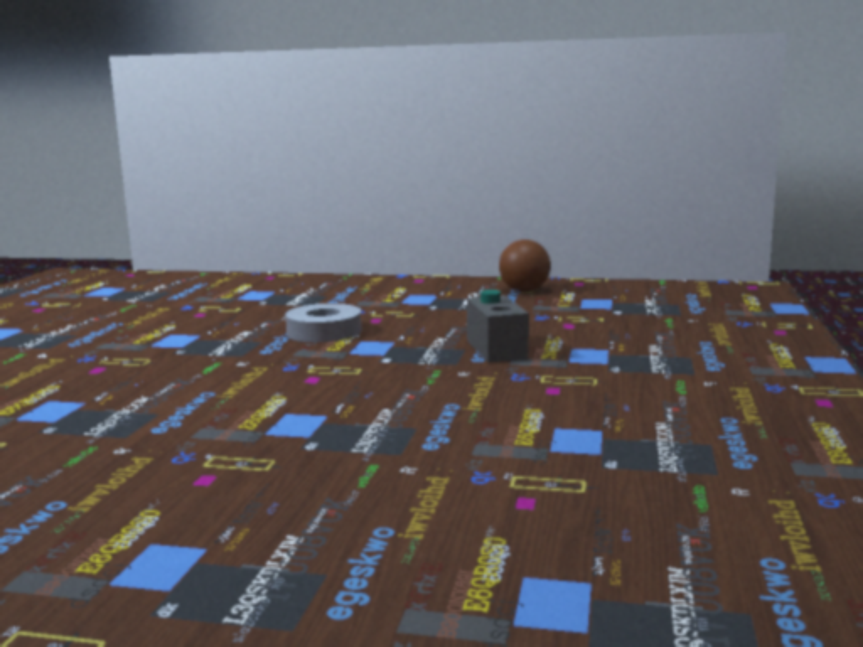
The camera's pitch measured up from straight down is 75 degrees.
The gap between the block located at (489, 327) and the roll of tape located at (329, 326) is 10.3 cm.
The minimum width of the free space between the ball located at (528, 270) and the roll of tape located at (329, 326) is 19.0 cm.
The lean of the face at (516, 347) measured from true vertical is 0 degrees.
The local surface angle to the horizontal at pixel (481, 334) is 90 degrees.
